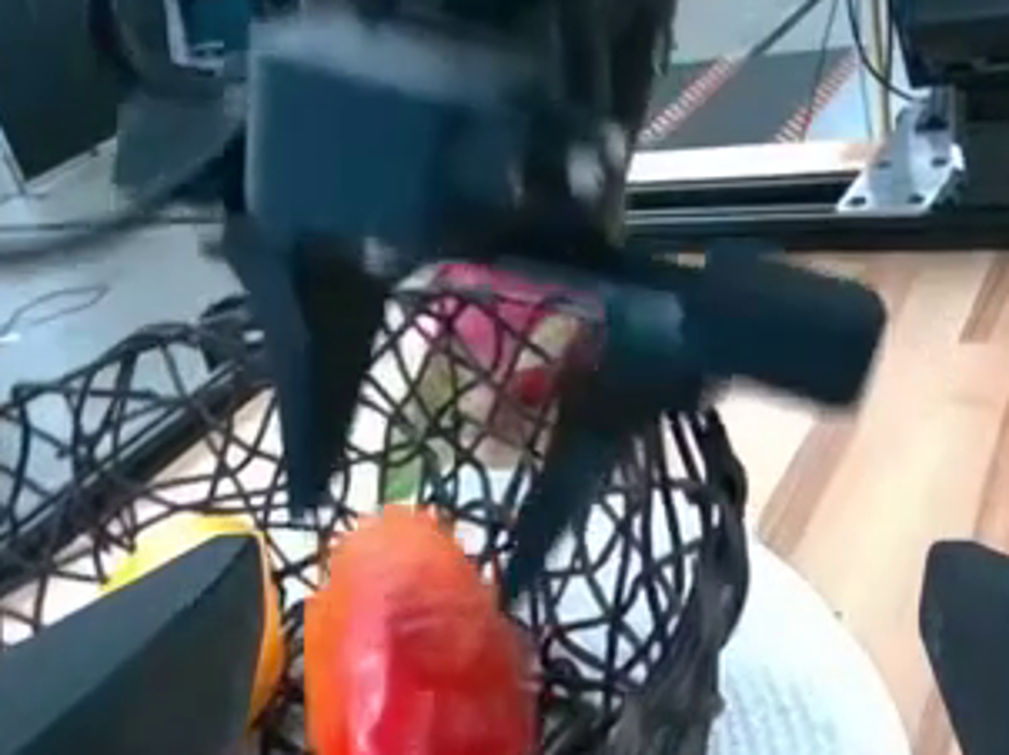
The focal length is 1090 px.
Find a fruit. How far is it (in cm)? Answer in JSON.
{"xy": [419, 689], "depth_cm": 26.6}
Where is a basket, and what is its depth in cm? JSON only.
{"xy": [182, 439], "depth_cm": 58.6}
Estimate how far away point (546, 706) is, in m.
0.348
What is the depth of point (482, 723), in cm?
26.6
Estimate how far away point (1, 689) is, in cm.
7.2
